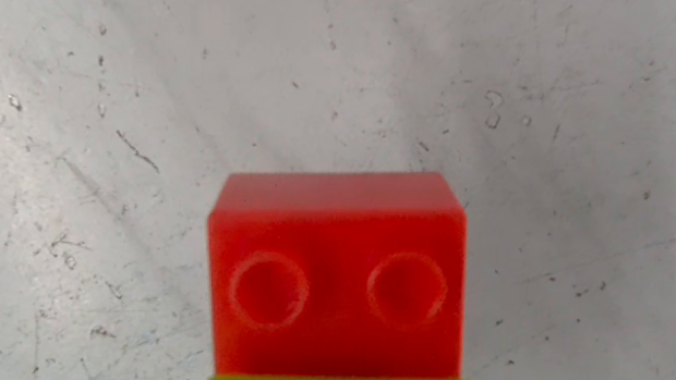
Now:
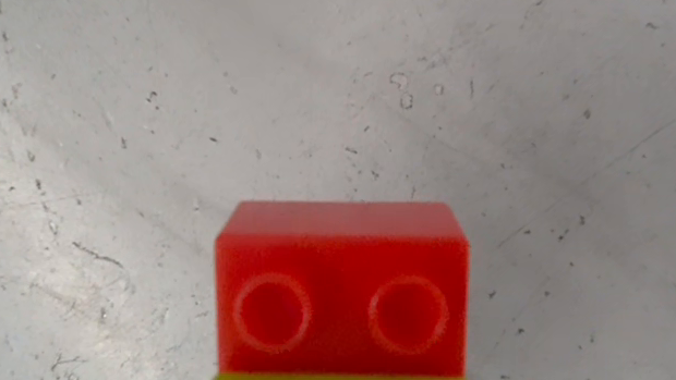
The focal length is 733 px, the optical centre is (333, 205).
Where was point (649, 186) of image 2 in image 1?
[671, 278]
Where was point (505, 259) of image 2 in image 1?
[522, 295]
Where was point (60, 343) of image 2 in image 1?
[69, 223]
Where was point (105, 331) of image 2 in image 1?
[119, 227]
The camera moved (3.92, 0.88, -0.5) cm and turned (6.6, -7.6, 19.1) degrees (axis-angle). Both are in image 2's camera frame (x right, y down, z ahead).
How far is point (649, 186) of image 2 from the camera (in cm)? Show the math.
Same point in image 1: (671, 278)
Lens distortion: small
Corrected for the turn = (671, 278) rotated by (-6.6, 7.6, -19.1) degrees = (820, 229)
Disparity in x = 820 - 649 = 171 px
Pixels from centre = 820 - 333 = 487 px
Depth = (focal length · move right - pixels from centre · move ahead) / disparity = (733 · 3.92 - 487 · (-0.5)) / 171 = (2873.36 - (-243.5)) / 171 = 3116.86 / 171 = 18.2 cm
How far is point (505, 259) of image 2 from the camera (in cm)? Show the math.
Same point in image 1: (522, 295)
Lens distortion: small
Corrected for the turn = (522, 295) rotated by (-6.6, 7.6, -19.1) degrees = (668, 299)
Disparity in x = 668 - 505 = 163 px
Pixels from centre = 668 - 333 = 335 px
Depth = (focal length · move right - pixels from centre · move ahead) / disparity = (733 · 3.92 - 335 · (-0.5)) / 163 = (2873.36 - (-167.5)) / 163 = 3040.86 / 163 = 18.7 cm
